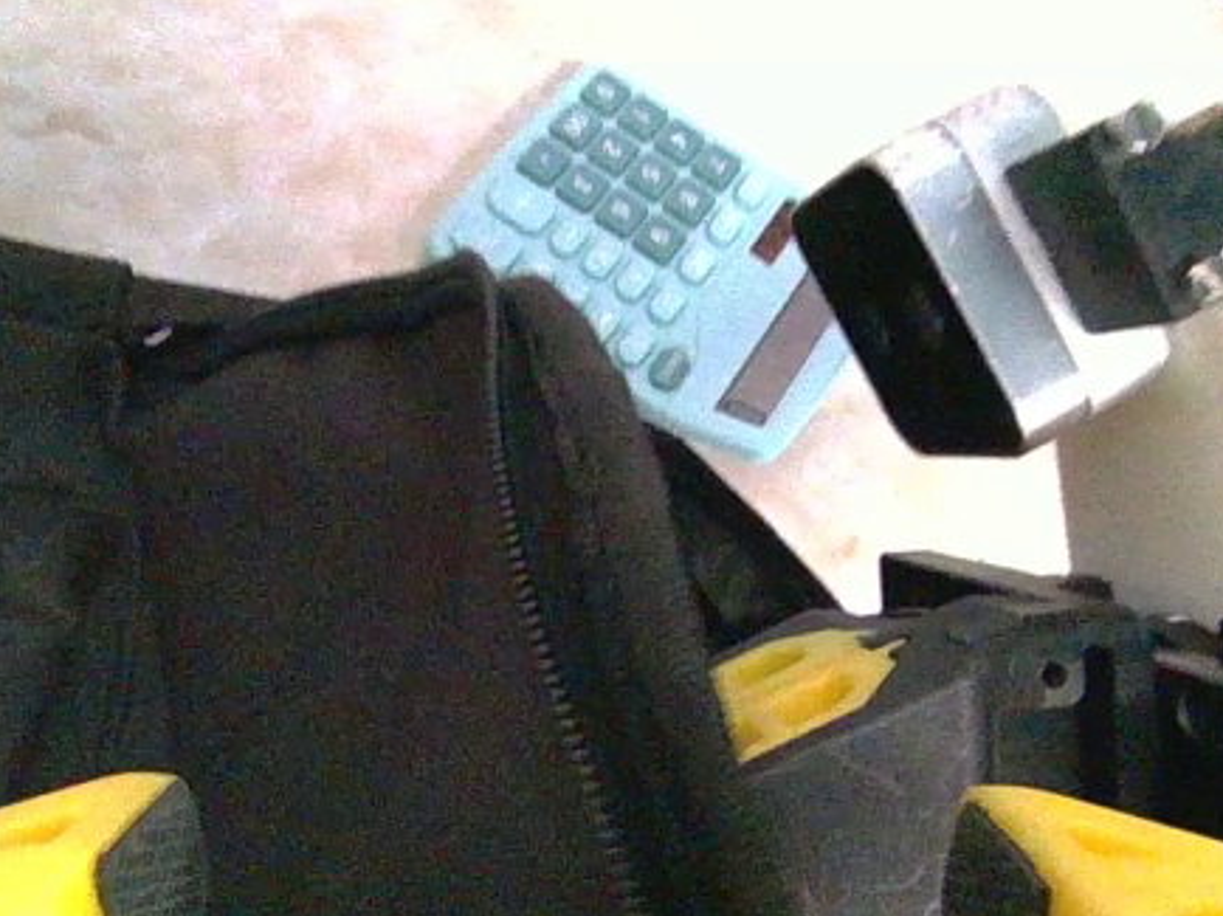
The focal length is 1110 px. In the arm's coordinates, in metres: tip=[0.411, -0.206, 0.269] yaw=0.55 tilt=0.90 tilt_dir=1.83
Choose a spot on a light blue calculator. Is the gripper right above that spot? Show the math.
Light blue calculator: pixel (669, 252)
Where the gripper would land: (273, 878)
Offset right in the image ≈ 0.115 m
Offset up in the image ≈ 0.210 m
Image right, in the arm's axes = (cos(yaw), sin(yaw)) = (cos(0.55), sin(0.55)) = (0.853, 0.523)
Image up, in the arm's axes = (-sin(yaw), cos(yaw)) = (-0.523, 0.853)
Move = offset right · image right + offset up · image up = 0.115 · (0.853, 0.523) + 0.210 · (-0.523, 0.853) = (-0.012, 0.239) m
Goal = tip + move = (0.411, -0.206) + (-0.012, 0.239) = (0.399, 0.033) m
Length of the move = √((-0.012)² + 0.239²) = 0.239 m
Lined up (within 0.02 m)? 0.239 ≥ 0.02, so no
